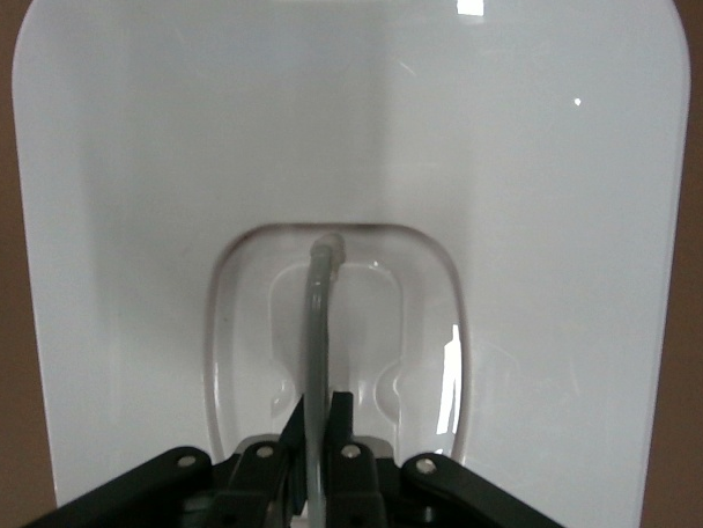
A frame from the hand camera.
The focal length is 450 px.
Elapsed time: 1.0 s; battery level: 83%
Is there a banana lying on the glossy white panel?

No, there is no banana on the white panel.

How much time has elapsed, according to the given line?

The elapsed time is 1.0 s.

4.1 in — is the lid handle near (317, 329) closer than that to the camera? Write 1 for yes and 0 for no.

0

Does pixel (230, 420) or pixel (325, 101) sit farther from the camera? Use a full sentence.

Between pixel (230, 420) and pixel (325, 101), the greater distance from the camera belongs to pixel (230, 420).

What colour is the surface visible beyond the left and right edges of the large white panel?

Brown

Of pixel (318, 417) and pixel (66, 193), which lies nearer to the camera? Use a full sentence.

Between pixel (66, 193) and pixel (318, 417), the nearer to the camera turns out to be pixel (318, 417).

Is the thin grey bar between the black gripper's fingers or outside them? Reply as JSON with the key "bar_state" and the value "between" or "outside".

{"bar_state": "between"}

